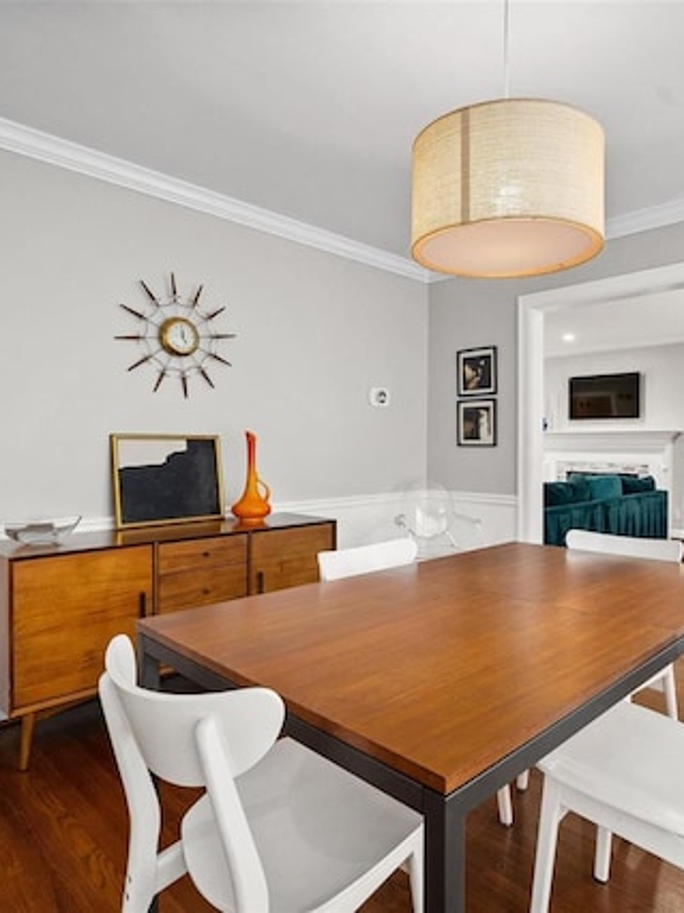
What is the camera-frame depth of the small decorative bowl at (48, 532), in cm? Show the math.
Opposite edges: (4, 533), (80, 524)
Physical size parallel to the image plane ≈ 30.3 cm
Apparent size = √((80 - 4)² + (533 - 524)²) = 77 px
Focal length ≈ 610 px
Distance = focal length · physical size / apparent size = 610 · 30.3 / 77 = 240.0 cm
